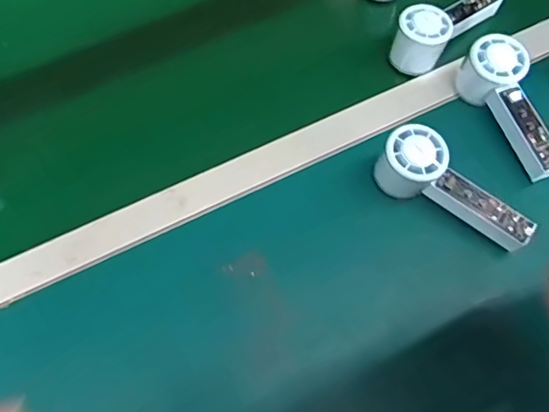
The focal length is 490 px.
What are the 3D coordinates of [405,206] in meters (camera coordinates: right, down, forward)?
(0.131, -0.001, 0.508)

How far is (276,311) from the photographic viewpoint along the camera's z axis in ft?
1.556

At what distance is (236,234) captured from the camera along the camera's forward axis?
1.605ft

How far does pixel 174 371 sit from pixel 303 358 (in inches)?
4.55

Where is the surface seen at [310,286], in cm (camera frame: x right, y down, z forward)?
(3.4, 7.7, 48.7)

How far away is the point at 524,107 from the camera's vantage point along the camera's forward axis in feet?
1.707

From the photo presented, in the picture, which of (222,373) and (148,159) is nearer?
(222,373)

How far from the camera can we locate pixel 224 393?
0.429 meters

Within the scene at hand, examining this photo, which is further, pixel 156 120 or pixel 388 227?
pixel 156 120

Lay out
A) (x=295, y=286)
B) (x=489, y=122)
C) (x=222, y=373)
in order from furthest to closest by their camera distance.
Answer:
(x=489, y=122)
(x=295, y=286)
(x=222, y=373)

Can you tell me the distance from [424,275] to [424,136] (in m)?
0.132

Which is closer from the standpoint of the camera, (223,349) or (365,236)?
(223,349)

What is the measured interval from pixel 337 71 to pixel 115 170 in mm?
289

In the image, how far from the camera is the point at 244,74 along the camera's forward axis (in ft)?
1.924

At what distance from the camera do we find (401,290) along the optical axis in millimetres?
485

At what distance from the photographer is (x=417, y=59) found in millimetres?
564

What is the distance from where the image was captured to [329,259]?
19.45 inches

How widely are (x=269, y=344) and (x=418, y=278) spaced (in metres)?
0.156

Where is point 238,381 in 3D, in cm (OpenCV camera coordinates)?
(-3.2, 14.9, 43.7)

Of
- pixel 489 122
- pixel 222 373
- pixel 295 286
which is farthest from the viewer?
pixel 489 122

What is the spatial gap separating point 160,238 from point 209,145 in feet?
0.594

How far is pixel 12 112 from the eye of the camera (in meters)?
0.569

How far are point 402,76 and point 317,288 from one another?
0.926 ft
